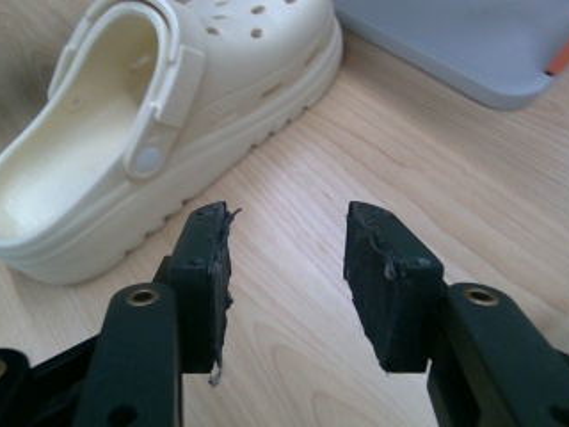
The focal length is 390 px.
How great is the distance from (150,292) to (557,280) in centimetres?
20.7

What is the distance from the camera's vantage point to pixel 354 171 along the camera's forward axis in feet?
0.797

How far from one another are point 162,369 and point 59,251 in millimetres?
174

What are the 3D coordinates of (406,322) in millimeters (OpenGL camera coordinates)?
(24, -21, -77)

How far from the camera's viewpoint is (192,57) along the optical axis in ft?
0.593

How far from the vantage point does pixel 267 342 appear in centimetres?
19.9

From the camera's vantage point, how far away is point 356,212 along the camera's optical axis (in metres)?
0.098

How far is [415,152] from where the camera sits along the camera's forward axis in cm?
24.5

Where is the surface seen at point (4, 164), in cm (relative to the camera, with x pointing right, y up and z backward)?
(-16.3, 2.8, -21.2)

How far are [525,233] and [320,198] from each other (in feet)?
0.361

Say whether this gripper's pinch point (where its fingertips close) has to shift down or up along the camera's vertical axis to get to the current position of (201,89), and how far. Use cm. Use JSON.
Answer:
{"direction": "up", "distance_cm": 7.1}

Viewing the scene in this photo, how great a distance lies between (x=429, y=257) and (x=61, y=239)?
0.182 metres

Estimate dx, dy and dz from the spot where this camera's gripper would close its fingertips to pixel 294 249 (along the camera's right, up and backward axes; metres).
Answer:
(0.005, -0.014, -0.109)

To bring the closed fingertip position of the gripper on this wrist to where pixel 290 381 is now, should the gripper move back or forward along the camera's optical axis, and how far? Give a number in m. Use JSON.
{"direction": "forward", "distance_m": 0.077}

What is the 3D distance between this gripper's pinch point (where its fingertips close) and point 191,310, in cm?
4.4

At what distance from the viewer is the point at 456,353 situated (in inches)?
2.60

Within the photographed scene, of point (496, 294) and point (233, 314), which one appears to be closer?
point (496, 294)

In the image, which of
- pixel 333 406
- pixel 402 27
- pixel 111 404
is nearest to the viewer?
pixel 111 404

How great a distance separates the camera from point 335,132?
0.851 ft

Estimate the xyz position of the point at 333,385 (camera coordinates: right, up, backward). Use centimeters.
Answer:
(2.3, -8.2, -18.7)

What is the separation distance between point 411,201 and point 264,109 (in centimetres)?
10.6

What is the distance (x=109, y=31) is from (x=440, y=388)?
22.7 centimetres

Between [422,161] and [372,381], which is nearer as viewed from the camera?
[372,381]

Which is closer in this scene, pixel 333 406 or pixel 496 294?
pixel 496 294

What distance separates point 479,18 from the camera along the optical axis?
28.3 centimetres

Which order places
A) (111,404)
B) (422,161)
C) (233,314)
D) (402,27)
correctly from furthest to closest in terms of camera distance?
(402,27), (422,161), (233,314), (111,404)

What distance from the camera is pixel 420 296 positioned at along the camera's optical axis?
0.247 ft
